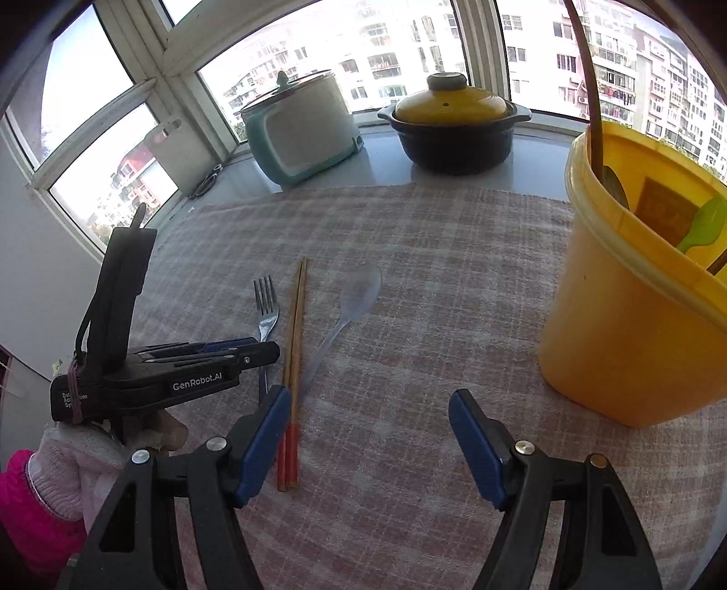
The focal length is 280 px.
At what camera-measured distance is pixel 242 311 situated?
0.913 feet

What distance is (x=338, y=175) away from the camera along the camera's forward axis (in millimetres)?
377

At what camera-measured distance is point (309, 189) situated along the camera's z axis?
0.376m

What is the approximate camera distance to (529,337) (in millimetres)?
179

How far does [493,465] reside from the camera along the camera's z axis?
6.4cm

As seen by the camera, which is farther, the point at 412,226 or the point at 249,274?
the point at 249,274

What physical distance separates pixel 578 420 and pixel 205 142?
3.001 ft

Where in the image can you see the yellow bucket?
(637, 326)

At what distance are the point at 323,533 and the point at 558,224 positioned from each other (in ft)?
1.093

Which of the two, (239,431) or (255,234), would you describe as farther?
(255,234)

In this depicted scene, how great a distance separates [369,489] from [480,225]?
9.67 inches

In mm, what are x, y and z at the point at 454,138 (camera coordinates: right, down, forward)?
(95, -192, 247)

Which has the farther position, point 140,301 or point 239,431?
point 140,301

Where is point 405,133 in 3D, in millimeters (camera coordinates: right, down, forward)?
(45, -214, 275)

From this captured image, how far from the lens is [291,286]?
0.274 metres

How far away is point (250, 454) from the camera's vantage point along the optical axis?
7.0 centimetres

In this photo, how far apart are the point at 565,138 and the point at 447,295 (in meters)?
0.399

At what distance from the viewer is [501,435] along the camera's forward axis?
0.074m
